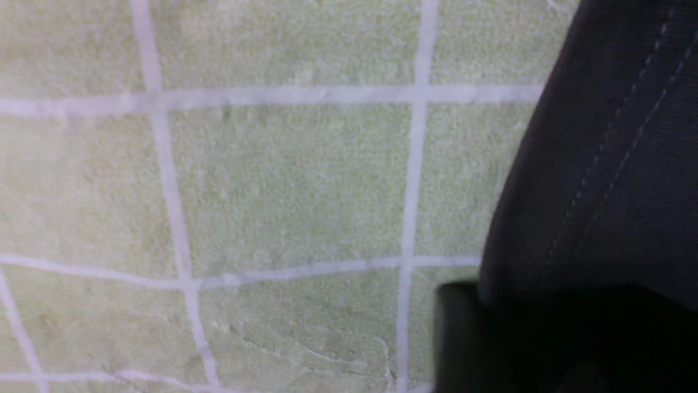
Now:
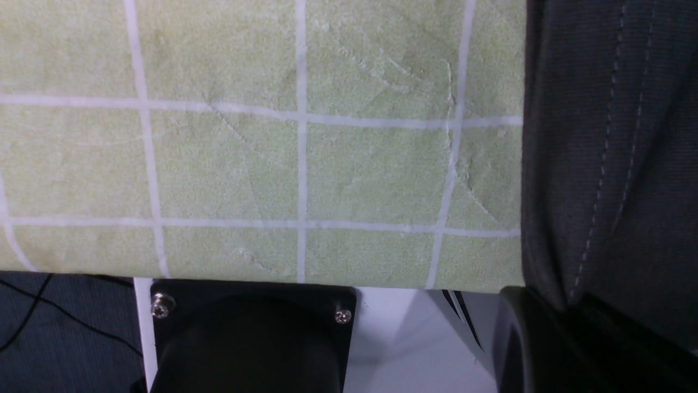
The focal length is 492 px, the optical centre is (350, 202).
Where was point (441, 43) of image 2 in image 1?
[375, 322]
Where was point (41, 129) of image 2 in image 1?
out of view
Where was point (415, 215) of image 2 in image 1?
out of view
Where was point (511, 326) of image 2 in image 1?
on the gripper
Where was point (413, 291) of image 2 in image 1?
out of view
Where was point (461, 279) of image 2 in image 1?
out of view
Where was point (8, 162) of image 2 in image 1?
out of view
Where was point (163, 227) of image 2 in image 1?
out of view
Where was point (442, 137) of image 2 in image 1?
out of view
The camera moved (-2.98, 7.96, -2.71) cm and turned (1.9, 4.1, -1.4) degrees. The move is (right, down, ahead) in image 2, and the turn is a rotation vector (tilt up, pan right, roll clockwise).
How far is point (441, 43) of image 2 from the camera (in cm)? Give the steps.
Match in image 1: (375, 322)
Lens distortion: small
With the camera's turn undone = (375, 322) rotated by (-1.9, -4.1, 1.4) degrees = (337, 339)
Shift in y = 339 - 43 = 296 px
Pixels from centre = 339 - 202 = 137 px
Depth = (focal length · move down - pixels from centre · move ahead) / shift = (492 · 7.96 - 137 · (-2.71)) / 296 = (3916.32 - (-371.27)) / 296 = 4287.59 / 296 = 14.5 cm
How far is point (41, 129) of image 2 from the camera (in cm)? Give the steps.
Match in image 1: out of view, so can't triangulate
Depth by eye ≈ 15.1 cm
